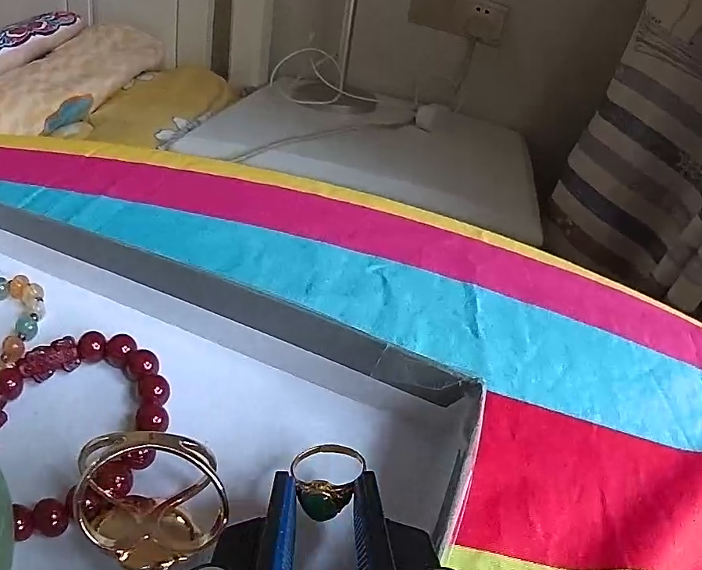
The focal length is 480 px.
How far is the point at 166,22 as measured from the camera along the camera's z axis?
35.18 inches

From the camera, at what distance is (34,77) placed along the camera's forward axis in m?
0.674

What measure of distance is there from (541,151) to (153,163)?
33.11 inches

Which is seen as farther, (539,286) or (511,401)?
(539,286)

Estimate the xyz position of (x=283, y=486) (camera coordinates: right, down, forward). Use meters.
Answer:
(-0.016, 0.048, 0.107)

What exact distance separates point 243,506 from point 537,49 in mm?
947

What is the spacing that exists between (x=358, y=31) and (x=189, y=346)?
88.3cm

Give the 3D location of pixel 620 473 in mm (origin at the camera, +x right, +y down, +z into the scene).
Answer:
(112, 71, 163)

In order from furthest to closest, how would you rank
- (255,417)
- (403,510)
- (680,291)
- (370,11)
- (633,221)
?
1. (370,11)
2. (633,221)
3. (680,291)
4. (255,417)
5. (403,510)

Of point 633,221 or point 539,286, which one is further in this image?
point 633,221

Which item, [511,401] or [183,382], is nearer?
[183,382]

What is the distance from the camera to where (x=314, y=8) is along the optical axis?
0.860 meters

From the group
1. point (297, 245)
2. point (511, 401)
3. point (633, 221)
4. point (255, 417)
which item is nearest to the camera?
point (255, 417)

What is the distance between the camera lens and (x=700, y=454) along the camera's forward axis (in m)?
0.175

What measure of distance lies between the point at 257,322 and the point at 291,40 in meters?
0.917

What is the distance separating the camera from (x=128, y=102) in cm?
77.8

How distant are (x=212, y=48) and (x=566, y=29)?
71.4 cm

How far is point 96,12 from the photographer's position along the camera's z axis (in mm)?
892

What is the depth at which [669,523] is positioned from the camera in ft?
0.472

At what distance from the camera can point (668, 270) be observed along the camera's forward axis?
44.4cm

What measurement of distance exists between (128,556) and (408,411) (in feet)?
0.328

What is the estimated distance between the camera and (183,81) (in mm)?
856

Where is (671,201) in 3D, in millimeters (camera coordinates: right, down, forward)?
(431, -133, 541)
